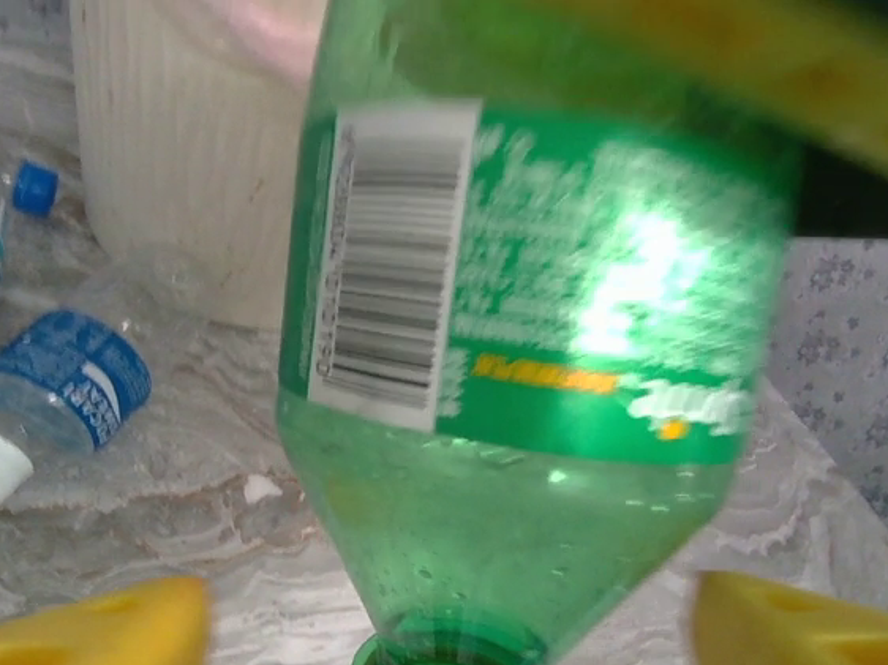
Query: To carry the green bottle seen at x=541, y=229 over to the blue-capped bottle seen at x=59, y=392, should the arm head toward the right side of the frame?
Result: no
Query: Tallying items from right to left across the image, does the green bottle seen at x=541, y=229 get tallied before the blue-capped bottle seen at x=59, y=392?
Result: yes
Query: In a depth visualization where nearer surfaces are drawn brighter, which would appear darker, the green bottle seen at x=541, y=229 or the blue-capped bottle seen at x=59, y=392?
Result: the blue-capped bottle
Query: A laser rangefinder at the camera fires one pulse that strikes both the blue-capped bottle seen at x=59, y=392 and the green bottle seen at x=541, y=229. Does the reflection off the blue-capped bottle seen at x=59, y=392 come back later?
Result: yes
